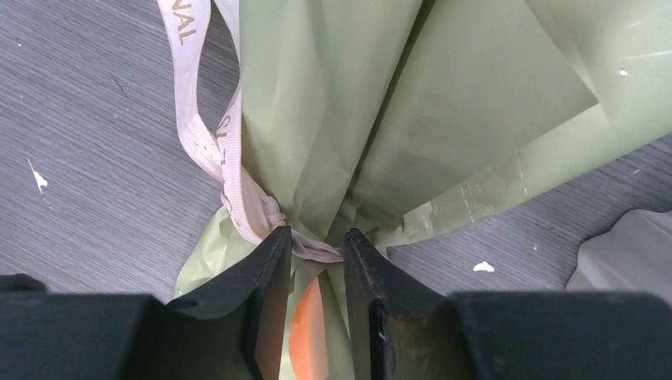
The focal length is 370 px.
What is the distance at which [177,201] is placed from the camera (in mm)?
220

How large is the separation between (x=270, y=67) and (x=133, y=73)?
116 mm

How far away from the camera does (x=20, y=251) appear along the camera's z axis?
0.256 metres

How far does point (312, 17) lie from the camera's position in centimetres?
10.9

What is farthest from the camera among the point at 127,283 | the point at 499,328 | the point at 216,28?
the point at 127,283

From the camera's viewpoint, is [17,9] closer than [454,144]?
No

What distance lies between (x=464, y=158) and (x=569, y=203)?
0.110 meters

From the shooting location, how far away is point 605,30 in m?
0.100

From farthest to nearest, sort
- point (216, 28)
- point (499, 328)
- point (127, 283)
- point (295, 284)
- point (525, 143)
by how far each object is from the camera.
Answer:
point (127, 283) > point (216, 28) > point (295, 284) > point (525, 143) > point (499, 328)

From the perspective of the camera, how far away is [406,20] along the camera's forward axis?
0.317 feet

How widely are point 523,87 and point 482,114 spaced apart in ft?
0.038

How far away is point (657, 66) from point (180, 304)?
0.131 meters

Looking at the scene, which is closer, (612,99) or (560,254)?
(612,99)

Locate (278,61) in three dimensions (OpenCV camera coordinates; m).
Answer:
(-0.019, -0.043, 0.124)

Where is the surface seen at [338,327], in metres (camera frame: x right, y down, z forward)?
(0.001, 0.060, 0.161)

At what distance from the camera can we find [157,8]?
7.29 inches

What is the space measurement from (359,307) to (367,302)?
1.4cm

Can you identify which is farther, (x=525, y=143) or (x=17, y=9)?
(x=17, y=9)

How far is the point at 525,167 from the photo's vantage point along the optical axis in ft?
0.397

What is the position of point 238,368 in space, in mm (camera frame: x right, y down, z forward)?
(-16, 29, 59)

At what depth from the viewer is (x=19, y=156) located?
23.0cm

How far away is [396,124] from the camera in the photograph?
0.113m
